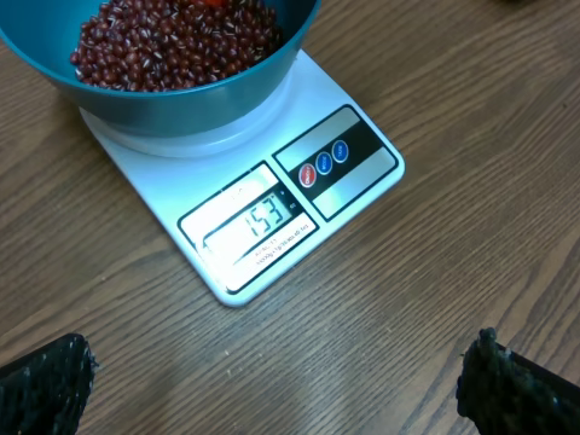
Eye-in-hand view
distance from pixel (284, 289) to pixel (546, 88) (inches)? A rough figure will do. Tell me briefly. Around 11 inches, point to point.
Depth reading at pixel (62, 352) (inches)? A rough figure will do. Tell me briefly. It's 3 inches away.
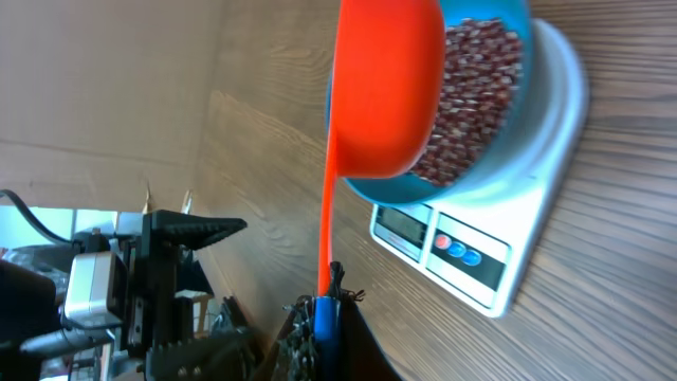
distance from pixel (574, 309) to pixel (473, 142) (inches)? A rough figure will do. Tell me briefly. Around 5 inches, point to point.
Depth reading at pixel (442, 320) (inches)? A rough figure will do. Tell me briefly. It's 12 inches away.
